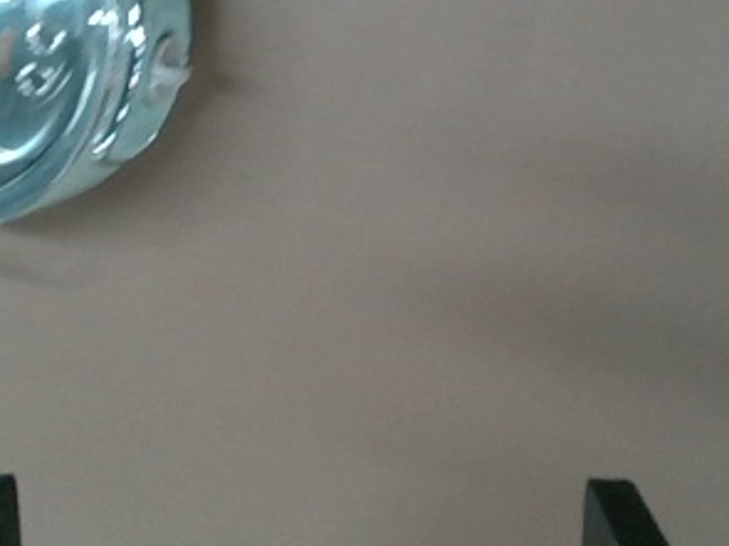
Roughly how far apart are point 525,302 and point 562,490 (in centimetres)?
13.4

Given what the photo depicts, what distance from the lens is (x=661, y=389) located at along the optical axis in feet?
2.086

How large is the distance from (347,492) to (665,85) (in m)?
0.344

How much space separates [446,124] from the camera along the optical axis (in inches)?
23.63

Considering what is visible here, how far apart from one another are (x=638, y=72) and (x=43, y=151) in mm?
353

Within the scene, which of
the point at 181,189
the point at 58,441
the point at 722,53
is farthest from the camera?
the point at 58,441

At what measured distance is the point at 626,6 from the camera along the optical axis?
1.872 feet

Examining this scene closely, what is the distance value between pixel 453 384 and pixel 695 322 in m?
0.161

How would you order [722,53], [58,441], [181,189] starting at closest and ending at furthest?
[722,53], [181,189], [58,441]

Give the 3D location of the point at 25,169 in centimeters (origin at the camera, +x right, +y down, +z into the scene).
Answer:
(-17.9, -5.5, 50.3)

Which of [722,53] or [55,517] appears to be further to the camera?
[55,517]

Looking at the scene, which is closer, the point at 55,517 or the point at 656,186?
the point at 656,186

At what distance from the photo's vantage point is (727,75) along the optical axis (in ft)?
1.893

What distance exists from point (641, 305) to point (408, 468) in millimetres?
190

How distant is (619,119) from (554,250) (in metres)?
0.092

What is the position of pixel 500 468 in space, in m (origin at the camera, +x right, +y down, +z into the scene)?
(0.091, 0.129, 0.661)

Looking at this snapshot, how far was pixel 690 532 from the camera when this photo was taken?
66.1 cm

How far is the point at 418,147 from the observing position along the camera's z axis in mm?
606

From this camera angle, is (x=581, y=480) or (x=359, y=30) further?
(x=581, y=480)

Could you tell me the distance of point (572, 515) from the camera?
0.666 m

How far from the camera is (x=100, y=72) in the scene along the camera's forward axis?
473mm

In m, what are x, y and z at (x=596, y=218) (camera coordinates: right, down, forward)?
(0.147, -0.035, 0.609)

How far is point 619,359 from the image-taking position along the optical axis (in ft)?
2.076
